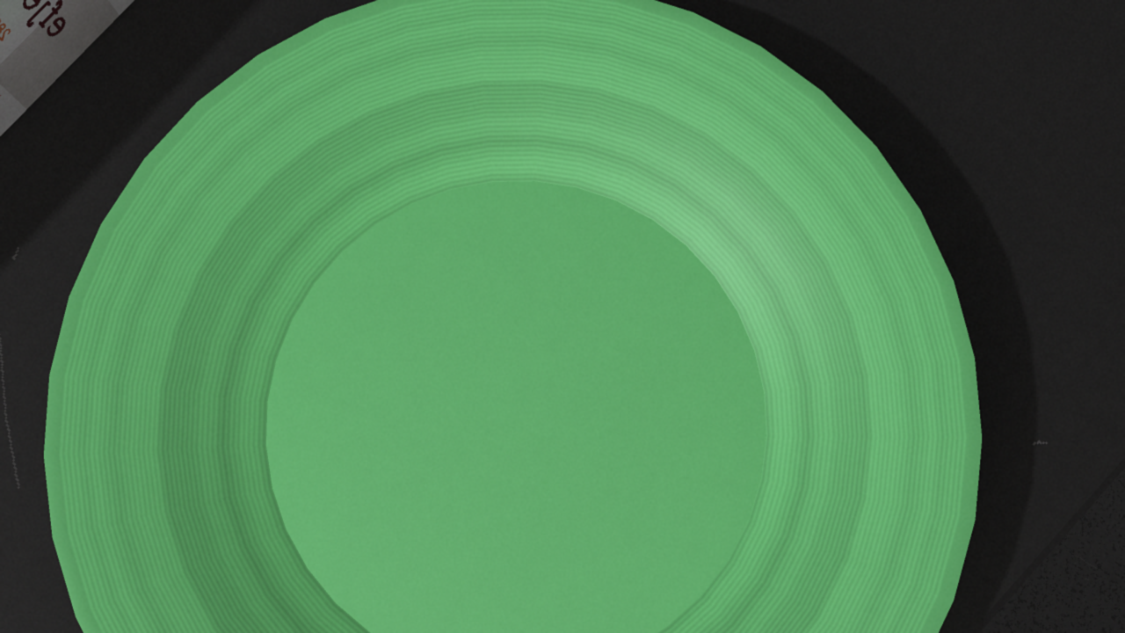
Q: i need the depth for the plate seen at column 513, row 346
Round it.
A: 29 centimetres
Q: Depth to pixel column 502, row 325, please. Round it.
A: 29 centimetres
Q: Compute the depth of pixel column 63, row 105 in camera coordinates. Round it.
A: 30 centimetres
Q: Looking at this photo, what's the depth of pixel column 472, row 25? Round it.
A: 29 centimetres
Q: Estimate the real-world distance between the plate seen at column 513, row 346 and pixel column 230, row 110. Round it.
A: 8 centimetres
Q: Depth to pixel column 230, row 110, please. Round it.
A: 28 centimetres
